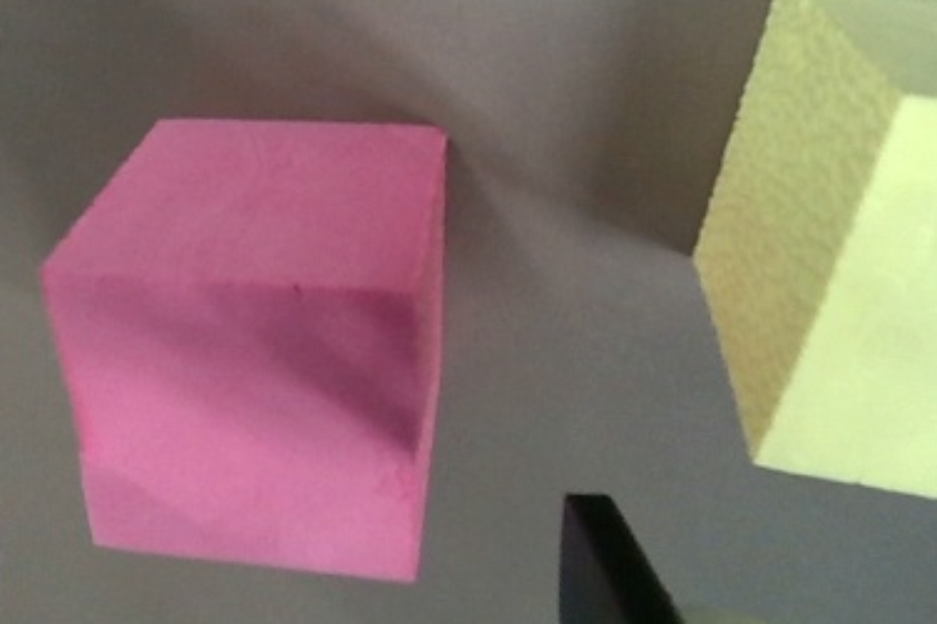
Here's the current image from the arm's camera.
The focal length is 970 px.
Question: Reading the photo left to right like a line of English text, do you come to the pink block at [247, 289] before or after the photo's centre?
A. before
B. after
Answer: A. before

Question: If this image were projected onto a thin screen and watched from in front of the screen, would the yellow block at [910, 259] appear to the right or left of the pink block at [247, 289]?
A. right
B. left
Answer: A. right

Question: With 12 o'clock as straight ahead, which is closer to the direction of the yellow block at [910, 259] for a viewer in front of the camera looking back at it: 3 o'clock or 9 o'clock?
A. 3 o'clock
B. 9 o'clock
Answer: B. 9 o'clock

